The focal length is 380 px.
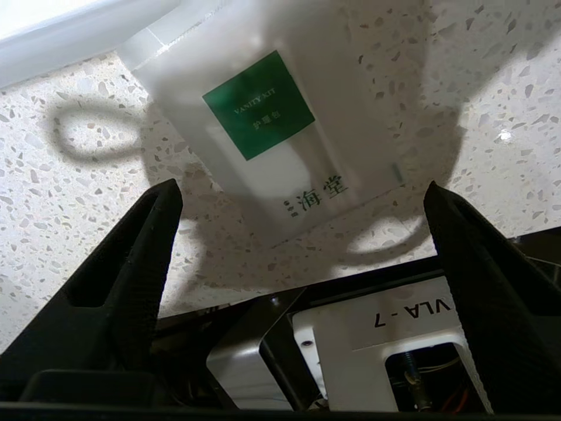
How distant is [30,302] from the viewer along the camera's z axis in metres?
0.19

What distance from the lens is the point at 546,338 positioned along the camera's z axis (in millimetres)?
81

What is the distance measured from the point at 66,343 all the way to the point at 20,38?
9.9 centimetres

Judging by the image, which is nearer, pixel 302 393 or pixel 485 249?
pixel 485 249

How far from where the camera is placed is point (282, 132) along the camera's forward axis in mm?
141

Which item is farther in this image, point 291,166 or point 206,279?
point 206,279

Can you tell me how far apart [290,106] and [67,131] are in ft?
0.27

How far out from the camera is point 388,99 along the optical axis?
13.7 cm

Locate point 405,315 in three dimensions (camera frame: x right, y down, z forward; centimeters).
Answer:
(10.0, 8.4, 30.4)

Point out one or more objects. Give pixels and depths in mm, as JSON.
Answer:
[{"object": "counter", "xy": [512, 117], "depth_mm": 144}, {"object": "flat sachet", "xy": [273, 134], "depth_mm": 141}]

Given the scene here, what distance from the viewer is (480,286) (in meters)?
0.10

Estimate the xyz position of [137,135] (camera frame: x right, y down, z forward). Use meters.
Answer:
(-0.053, -0.027, 0.140)

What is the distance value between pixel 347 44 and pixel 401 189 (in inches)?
2.54

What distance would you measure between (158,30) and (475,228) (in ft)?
0.38

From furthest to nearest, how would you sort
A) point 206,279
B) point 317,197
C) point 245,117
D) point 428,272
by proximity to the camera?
1. point 428,272
2. point 206,279
3. point 317,197
4. point 245,117

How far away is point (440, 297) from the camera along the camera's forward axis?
307 millimetres

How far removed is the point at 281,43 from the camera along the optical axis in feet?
0.40

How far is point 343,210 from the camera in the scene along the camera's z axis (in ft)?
0.54
